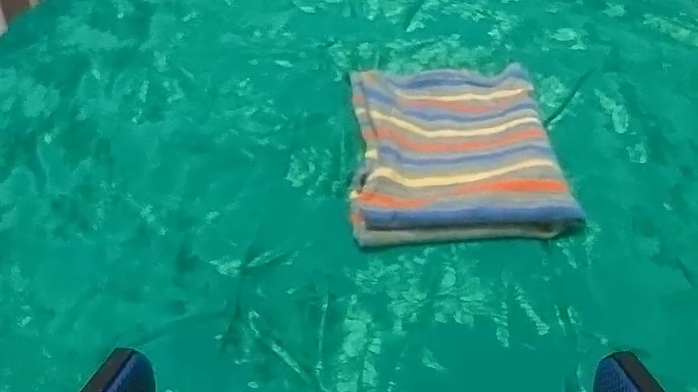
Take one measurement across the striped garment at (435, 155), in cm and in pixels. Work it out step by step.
Real size ≈ 17.6 cm
Edges: (362, 159), (554, 149)
Apparent size = √((554 − 362)² + (159 − 149)²) = 192 px
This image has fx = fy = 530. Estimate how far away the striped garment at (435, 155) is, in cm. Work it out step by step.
Depth = focal length × real size ÷ apparent size = 530 × 17.6 ÷ 192 = 48.6 cm
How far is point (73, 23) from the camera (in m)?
0.82
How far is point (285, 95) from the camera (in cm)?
58.4
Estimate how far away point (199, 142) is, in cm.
52.1
